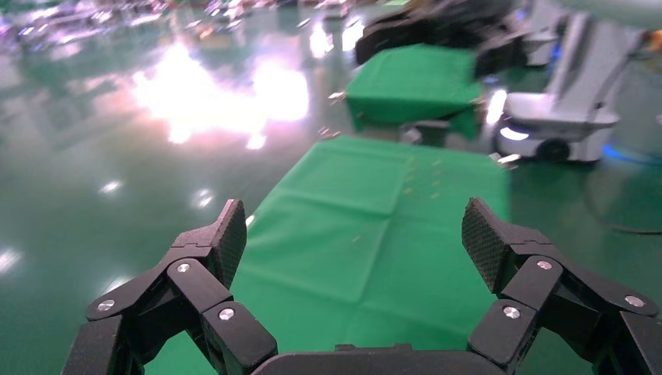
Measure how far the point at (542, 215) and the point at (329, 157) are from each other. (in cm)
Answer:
93.1
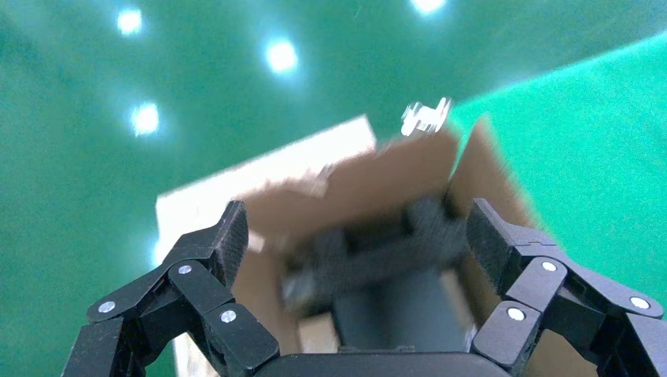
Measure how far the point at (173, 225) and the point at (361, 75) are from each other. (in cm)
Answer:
36.9
